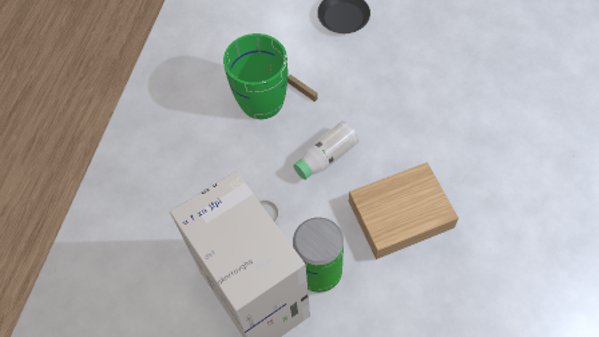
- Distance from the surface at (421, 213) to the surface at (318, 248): 192 mm
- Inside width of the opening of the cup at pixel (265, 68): 88 mm
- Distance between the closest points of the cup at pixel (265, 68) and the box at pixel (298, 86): 15 mm
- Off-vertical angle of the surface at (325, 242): 90°
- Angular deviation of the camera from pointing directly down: 28°
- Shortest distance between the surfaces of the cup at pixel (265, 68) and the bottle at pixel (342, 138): 87 mm
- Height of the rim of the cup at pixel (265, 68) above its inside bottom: 113 mm
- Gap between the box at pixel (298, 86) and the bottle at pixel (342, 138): 69 mm
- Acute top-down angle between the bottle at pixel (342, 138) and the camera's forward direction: 53°
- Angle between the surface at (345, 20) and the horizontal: 0°
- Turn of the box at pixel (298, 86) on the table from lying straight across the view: 41°
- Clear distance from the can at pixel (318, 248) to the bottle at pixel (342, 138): 108 mm
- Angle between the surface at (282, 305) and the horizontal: 90°
